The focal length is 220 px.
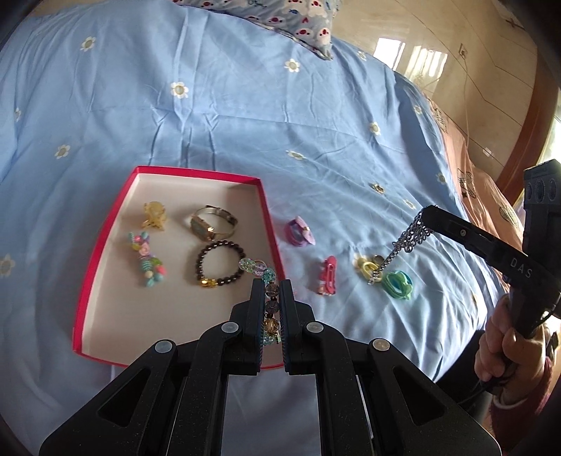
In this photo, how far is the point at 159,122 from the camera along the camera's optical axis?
0.407 meters

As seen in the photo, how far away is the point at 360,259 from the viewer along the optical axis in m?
0.317

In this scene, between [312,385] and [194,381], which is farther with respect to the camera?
[312,385]

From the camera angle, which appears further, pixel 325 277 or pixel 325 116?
pixel 325 116

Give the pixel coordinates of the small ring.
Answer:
[378, 259]

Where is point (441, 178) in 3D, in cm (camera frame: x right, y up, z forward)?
(62.2, 19.0, 58.6)

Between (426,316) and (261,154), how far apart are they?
0.445 m

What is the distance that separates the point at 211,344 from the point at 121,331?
0.537 feet

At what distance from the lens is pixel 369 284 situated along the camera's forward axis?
0.918ft

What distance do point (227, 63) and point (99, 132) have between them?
1.184 ft

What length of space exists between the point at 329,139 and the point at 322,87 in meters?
0.173

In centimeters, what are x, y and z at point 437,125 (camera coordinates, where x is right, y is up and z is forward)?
(71.0, 44.7, 63.3)

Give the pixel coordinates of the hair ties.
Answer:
[396, 283]

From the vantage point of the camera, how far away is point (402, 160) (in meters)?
0.631

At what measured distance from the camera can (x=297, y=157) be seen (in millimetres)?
490

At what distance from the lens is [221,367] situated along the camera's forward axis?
2.37 inches

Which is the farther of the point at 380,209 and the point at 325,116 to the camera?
the point at 325,116

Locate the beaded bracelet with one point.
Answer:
(272, 305)

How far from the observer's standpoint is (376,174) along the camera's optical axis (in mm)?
567

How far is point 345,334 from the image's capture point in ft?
0.700
